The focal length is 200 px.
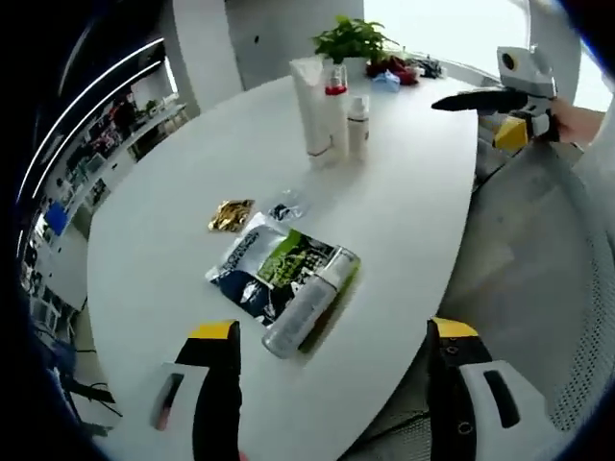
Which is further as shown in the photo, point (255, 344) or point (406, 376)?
point (255, 344)

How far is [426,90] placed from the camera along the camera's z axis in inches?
26.03

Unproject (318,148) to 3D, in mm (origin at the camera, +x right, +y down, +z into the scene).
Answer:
(-14, -136, 293)

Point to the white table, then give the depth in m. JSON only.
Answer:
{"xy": [404, 222], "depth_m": 0.253}

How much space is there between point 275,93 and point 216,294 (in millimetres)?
877

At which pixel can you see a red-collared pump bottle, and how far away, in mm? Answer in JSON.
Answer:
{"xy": [337, 110], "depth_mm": 276}

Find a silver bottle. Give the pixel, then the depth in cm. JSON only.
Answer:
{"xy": [309, 303], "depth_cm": 17.3}

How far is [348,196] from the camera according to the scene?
0.942 feet

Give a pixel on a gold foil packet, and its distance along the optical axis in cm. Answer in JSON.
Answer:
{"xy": [231, 214], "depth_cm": 29.2}

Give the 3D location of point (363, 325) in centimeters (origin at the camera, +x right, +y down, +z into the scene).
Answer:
(3.6, 8.8, 18.6)

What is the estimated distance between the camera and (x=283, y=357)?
151mm

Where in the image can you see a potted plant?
(348, 38)

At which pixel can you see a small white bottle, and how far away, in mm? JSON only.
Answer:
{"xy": [358, 128], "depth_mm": 275}

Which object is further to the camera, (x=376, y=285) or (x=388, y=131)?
(x=388, y=131)

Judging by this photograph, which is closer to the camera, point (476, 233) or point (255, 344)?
point (255, 344)

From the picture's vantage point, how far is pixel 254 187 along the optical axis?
324mm

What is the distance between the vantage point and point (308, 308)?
17.1 cm

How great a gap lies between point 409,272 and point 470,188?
207mm

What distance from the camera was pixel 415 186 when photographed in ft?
0.949

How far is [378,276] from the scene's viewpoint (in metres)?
0.215

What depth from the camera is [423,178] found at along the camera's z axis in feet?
0.986

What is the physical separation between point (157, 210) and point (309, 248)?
38.3 centimetres

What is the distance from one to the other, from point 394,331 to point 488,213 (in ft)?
0.730
